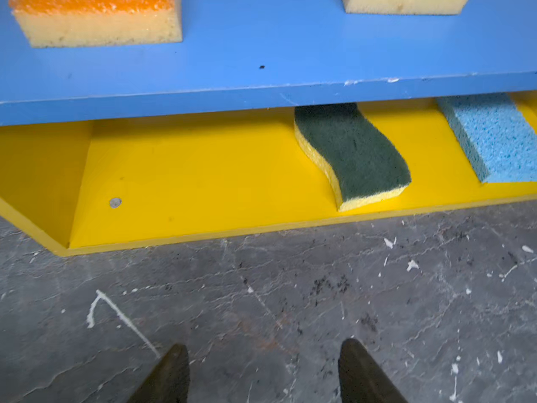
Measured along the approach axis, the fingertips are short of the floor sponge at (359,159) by 17.6 centimetres.
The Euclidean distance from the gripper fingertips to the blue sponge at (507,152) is 31.0 centimetres.
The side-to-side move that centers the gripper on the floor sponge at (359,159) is 8.4 centimetres to the right.
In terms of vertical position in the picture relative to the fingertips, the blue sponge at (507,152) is further up.
